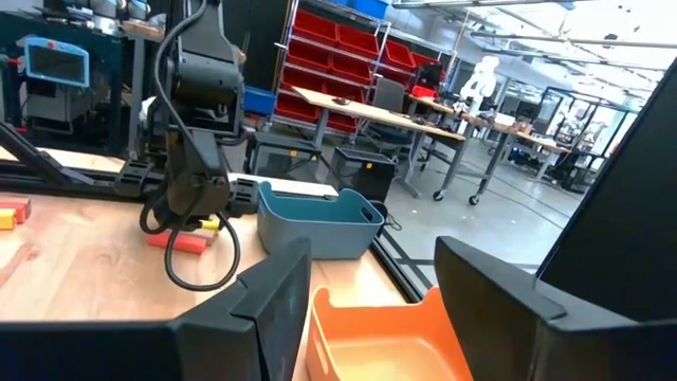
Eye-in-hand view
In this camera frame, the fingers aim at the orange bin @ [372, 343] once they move down.
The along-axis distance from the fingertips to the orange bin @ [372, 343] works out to 22.9cm.
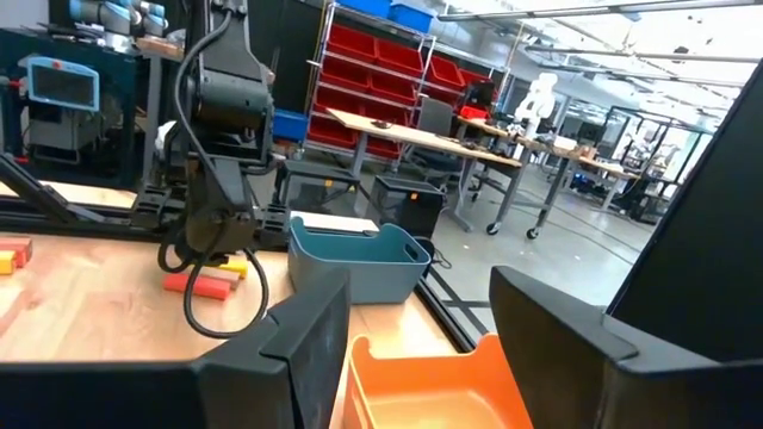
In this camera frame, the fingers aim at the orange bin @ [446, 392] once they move down.
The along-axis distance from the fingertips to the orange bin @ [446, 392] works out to 23.7cm.
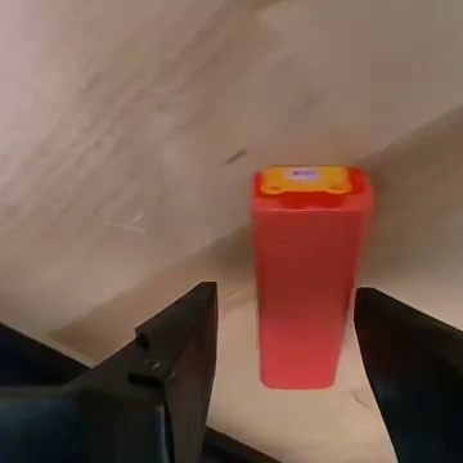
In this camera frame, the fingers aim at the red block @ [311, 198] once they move up.
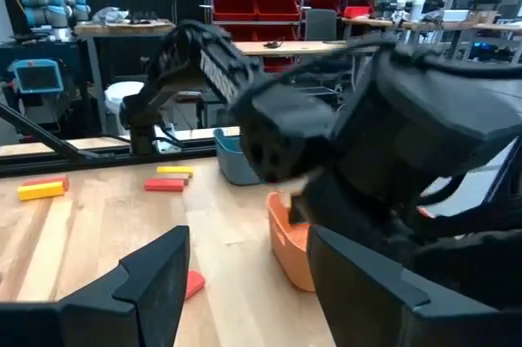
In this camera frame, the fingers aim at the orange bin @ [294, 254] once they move down.
